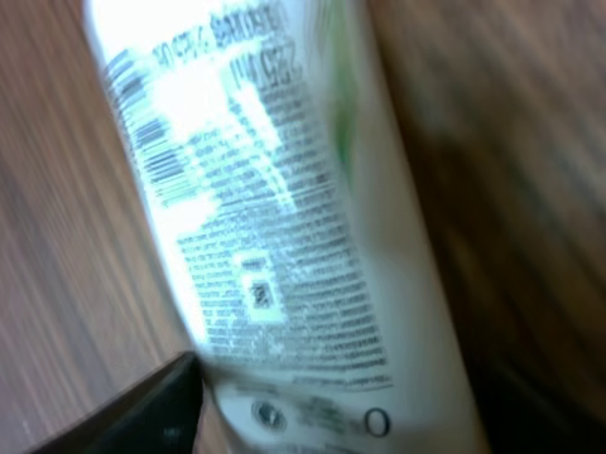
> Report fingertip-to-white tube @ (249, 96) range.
around 65 mm
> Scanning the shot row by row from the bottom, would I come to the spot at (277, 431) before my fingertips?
yes
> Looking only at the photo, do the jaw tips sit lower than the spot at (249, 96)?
yes
